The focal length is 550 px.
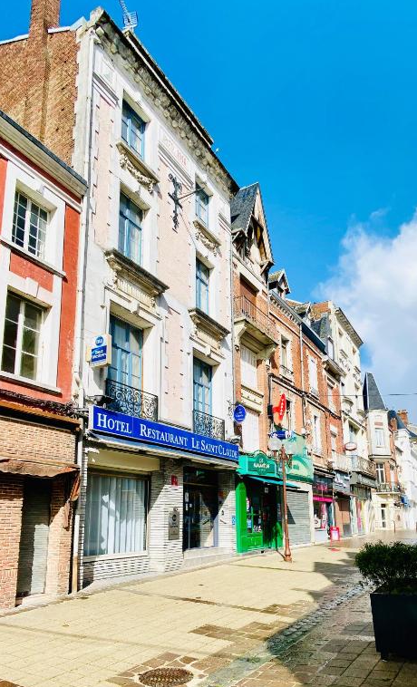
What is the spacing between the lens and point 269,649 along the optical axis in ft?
22.2

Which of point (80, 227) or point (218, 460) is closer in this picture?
point (80, 227)

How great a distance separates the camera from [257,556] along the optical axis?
58.9 ft

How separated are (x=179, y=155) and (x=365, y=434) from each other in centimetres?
3123

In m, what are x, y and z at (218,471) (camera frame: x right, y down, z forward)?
(0.31, 4.13, 17.78)

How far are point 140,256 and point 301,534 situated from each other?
49.5ft

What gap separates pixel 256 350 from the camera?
21700 mm

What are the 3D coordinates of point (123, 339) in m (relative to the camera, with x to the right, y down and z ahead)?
(-2.16, -0.10, 14.07)

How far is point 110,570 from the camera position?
12.1 metres

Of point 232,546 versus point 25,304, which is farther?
point 232,546

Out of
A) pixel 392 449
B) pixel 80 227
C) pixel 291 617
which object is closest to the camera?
pixel 291 617

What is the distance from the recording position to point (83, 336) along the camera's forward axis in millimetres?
11926

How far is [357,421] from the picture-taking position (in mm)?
39388

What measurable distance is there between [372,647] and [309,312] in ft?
93.4

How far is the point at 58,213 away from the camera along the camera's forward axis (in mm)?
12076

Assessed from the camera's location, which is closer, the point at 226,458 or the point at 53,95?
the point at 53,95

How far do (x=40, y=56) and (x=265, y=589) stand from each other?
47.5 ft

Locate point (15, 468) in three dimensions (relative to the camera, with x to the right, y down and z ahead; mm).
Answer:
(-3219, 2083, 9224)

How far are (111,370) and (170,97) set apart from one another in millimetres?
9361

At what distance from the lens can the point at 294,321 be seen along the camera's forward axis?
27.6 metres

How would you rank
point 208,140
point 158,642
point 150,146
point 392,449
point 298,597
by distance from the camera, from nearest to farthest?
point 158,642 → point 298,597 → point 150,146 → point 208,140 → point 392,449

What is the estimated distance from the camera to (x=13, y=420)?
9592 millimetres

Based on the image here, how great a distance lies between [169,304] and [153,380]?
2520 mm
